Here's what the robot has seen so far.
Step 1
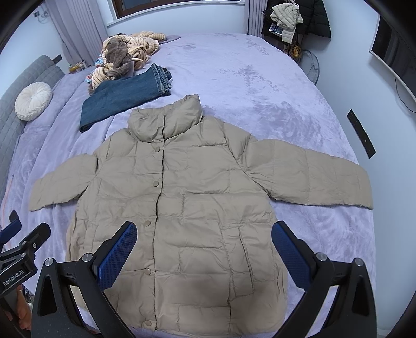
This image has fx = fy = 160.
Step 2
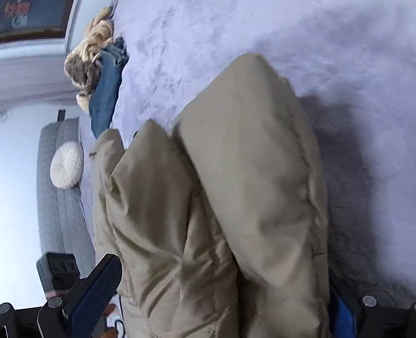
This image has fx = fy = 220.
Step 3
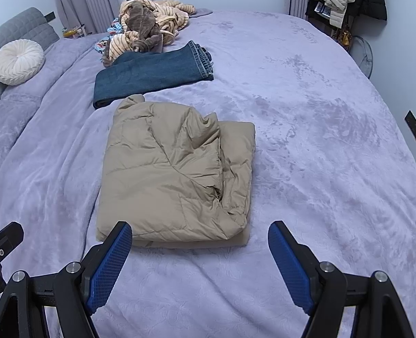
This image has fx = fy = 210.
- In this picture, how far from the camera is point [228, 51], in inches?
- 31.1 inches
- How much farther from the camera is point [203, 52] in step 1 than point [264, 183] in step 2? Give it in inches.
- 25.6 inches
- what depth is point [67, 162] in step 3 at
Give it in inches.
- 19.2 inches
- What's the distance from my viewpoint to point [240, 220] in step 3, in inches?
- 11.9 inches
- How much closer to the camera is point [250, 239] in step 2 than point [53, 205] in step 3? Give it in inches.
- 13.3 inches
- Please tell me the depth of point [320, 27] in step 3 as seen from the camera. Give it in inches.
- 54.3 inches
